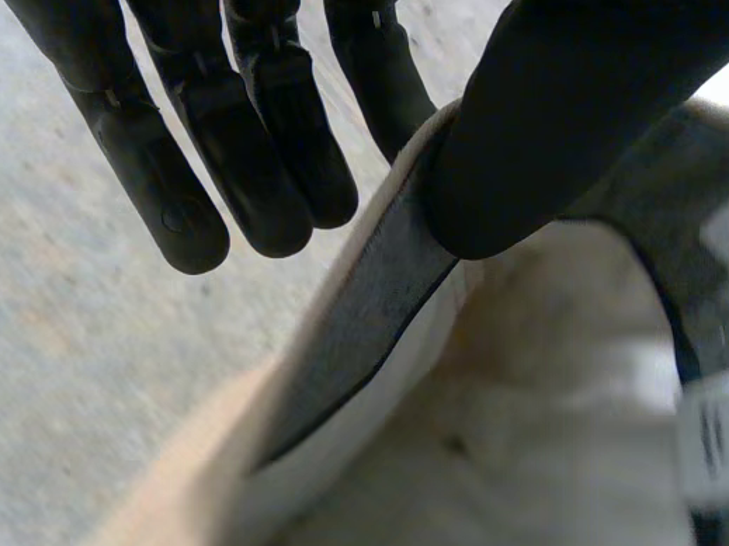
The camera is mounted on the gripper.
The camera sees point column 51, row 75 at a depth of 403 mm.
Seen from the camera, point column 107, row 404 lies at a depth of 393 mm.
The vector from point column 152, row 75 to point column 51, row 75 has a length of 73 mm.
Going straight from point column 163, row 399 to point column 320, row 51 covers 328 mm.
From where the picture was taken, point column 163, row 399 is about 408 mm away.
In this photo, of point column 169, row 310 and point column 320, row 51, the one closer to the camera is point column 169, row 310.
